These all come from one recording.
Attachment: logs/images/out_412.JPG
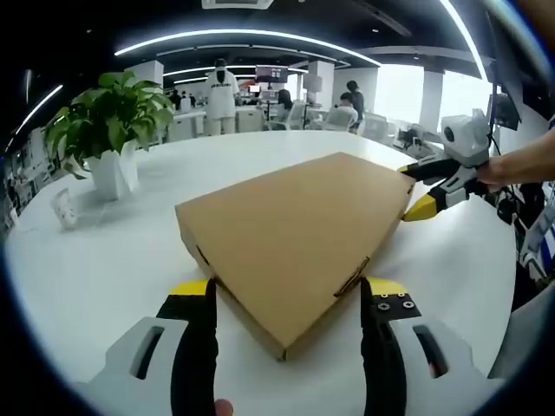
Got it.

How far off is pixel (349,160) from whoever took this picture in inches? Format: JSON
{"value_in": 10.9}
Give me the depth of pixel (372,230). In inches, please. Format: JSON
{"value_in": 5.4}
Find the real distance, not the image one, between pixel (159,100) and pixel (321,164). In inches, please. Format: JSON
{"value_in": 16.5}
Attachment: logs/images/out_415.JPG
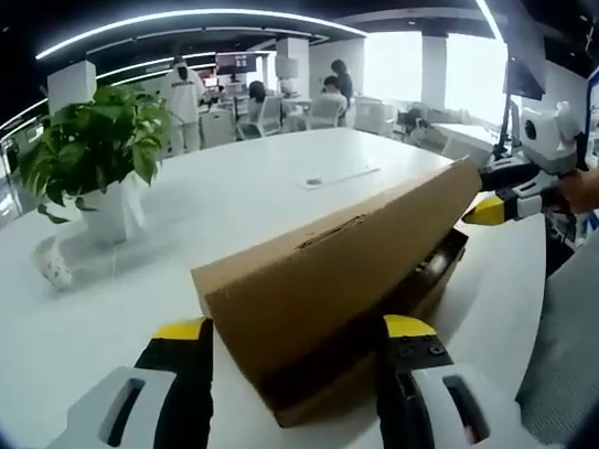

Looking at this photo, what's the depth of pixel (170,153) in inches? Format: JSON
{"value_in": 98.3}
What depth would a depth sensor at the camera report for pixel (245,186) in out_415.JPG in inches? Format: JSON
{"value_in": 23.0}
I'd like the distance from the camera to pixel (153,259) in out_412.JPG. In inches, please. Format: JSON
{"value_in": 7.8}
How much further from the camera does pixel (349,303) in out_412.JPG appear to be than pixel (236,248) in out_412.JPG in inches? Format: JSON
{"value_in": 2.1}
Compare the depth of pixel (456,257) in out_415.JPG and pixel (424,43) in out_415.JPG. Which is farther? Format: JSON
{"value": "pixel (424,43) in out_415.JPG"}
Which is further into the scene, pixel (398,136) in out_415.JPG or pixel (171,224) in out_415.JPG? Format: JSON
{"value": "pixel (398,136) in out_415.JPG"}
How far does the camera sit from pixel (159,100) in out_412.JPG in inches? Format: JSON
{"value_in": 12.8}
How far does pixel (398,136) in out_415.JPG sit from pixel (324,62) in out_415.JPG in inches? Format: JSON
{"value_in": 139.1}
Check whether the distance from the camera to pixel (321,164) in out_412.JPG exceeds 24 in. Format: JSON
{"value": false}
